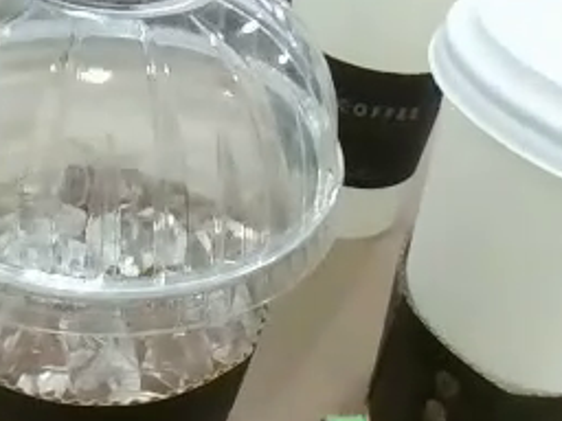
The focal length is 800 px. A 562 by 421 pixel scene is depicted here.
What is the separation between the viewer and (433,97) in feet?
1.06

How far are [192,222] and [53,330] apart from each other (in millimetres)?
28

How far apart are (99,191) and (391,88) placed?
21.3cm

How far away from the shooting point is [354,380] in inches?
11.75

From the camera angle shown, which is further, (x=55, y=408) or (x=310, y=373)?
(x=310, y=373)

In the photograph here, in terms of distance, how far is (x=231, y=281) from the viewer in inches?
4.78

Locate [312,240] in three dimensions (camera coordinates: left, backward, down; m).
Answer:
(-0.005, -0.133, 0.005)

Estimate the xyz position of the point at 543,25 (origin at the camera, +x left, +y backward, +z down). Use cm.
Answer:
(-6.0, -17.1, -4.1)

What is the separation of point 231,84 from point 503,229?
75 mm

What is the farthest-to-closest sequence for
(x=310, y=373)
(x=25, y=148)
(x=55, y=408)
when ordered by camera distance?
1. (x=310, y=373)
2. (x=55, y=408)
3. (x=25, y=148)

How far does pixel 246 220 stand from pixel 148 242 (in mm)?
17

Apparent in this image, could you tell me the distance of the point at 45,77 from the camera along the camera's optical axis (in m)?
0.11

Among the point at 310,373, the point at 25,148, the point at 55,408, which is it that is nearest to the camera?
the point at 25,148

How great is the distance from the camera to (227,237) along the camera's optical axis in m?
0.12

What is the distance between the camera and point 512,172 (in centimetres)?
15.9

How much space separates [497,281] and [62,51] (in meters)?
0.11

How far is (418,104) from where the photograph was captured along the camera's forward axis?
319mm

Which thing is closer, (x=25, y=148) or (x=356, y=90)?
(x=25, y=148)

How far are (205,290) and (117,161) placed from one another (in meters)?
0.02

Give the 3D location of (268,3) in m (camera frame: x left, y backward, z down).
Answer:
(0.002, -0.141, -0.037)

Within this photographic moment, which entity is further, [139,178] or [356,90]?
[356,90]

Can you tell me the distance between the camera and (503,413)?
195 mm

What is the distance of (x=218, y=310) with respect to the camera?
123mm
